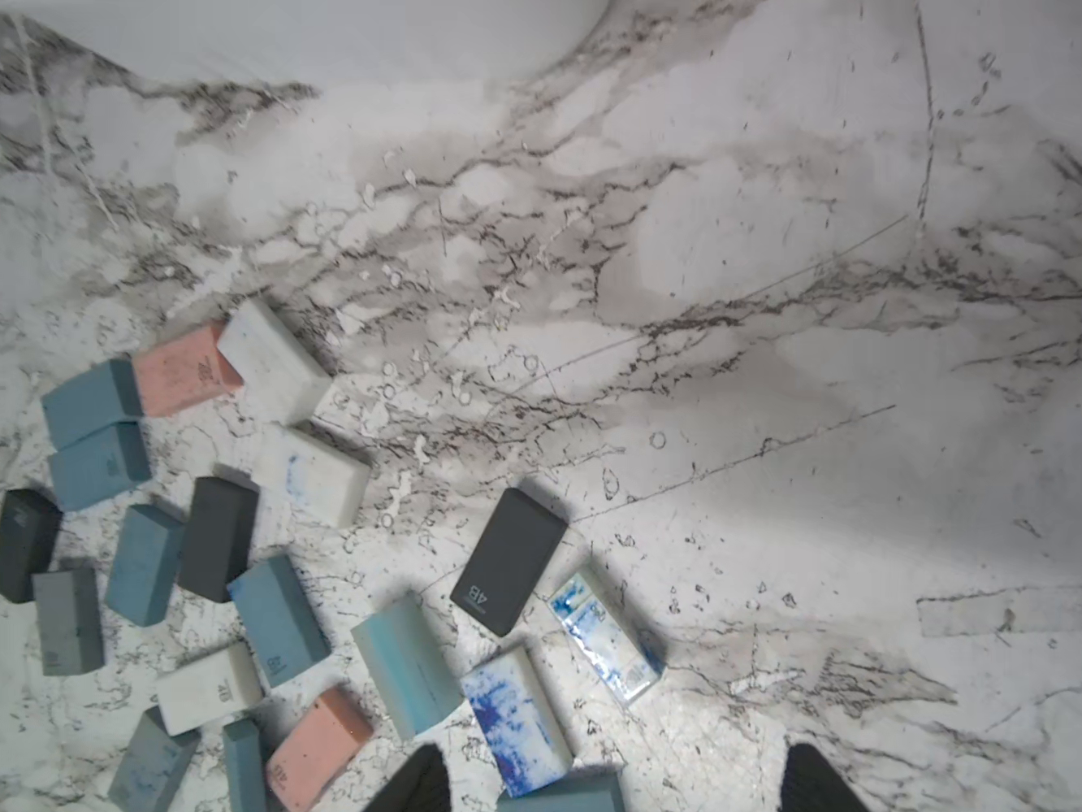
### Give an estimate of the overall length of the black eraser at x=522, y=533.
about 0.046 metres

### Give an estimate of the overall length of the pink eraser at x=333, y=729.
about 0.047 metres

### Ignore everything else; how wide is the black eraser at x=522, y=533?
about 0.026 metres

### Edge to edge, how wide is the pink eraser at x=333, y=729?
about 0.025 metres

